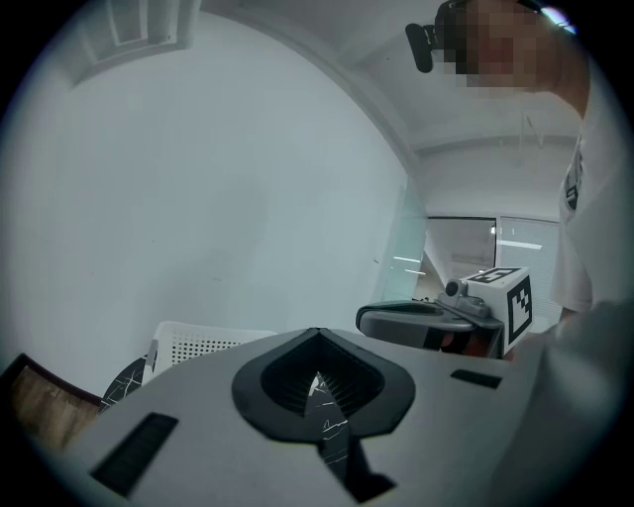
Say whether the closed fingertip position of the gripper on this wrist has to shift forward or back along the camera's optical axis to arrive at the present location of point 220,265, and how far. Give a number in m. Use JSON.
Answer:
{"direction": "forward", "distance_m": 0.451}

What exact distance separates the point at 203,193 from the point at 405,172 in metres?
1.846

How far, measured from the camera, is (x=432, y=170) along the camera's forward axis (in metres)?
1.743

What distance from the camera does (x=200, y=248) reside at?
0.509 metres

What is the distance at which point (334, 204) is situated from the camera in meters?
0.873

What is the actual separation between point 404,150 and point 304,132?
1.812m

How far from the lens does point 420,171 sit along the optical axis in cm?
189.0

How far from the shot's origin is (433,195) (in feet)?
5.526

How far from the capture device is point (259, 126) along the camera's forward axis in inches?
22.11

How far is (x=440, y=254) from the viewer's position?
117.69 inches

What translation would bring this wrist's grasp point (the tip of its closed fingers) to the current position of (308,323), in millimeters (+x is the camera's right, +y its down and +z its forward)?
(-62, 364, 739)

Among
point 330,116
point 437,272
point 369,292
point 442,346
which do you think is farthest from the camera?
point 437,272

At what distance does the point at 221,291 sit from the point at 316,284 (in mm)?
499

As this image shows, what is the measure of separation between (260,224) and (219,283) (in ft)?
1.034

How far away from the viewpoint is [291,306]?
0.775 m

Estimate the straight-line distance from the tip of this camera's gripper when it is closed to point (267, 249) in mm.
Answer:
619

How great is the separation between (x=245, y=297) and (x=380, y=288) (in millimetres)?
1115

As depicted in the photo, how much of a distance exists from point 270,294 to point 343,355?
684 mm

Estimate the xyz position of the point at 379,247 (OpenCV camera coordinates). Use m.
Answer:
(0.521, -0.059, 1.193)

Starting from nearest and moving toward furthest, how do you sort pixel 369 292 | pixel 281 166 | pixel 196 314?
pixel 196 314 → pixel 281 166 → pixel 369 292

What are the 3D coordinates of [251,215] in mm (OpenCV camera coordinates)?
(-292, -171, 615)

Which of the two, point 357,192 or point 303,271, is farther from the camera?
point 357,192

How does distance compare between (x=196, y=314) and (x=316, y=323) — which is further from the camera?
(x=316, y=323)

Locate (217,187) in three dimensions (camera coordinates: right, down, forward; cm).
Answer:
(-41.1, -27.4, 51.7)

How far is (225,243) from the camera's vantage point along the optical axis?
0.566m

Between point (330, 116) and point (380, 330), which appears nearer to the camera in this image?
point (380, 330)

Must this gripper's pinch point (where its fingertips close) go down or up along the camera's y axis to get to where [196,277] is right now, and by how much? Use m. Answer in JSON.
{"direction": "down", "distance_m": 0.043}
